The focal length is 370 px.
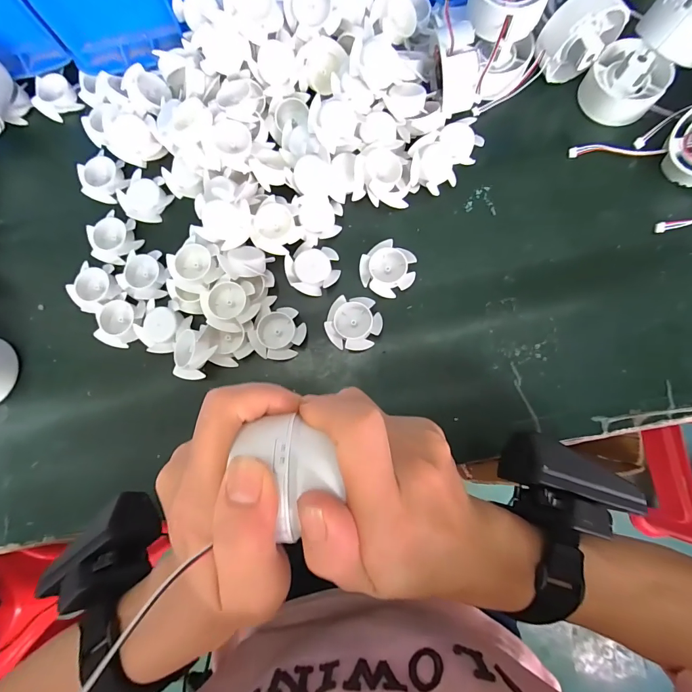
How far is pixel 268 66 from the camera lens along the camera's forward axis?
0.279 metres

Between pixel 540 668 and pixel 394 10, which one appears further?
pixel 540 668

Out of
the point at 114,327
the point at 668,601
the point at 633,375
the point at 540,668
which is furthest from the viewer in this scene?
the point at 540,668

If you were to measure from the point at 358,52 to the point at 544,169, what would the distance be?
0.539 feet

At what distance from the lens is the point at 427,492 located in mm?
151

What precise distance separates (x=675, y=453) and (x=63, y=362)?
107.4cm

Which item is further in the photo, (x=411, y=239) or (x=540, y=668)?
(x=540, y=668)

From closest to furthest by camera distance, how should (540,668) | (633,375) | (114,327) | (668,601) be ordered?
1. (668,601)
2. (633,375)
3. (114,327)
4. (540,668)

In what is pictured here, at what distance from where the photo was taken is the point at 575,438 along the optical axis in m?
0.255

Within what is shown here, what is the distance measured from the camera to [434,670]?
22.0 cm

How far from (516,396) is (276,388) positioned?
18.1cm

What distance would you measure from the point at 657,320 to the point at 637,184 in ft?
0.356

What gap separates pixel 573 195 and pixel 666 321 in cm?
11.2

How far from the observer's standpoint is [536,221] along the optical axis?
279 mm

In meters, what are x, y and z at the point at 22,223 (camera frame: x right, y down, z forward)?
(-0.280, -0.106, 0.313)

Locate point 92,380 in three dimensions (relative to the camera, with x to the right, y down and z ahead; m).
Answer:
(-0.195, 0.026, 0.280)

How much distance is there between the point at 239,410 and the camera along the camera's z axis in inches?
5.92

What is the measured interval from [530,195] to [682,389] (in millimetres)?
173

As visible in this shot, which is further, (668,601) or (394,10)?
(394,10)

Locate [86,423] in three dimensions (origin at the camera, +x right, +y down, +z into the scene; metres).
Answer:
(-0.198, 0.059, 0.277)

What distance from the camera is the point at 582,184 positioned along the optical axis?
279 mm

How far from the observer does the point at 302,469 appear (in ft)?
0.479

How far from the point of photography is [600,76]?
277 millimetres
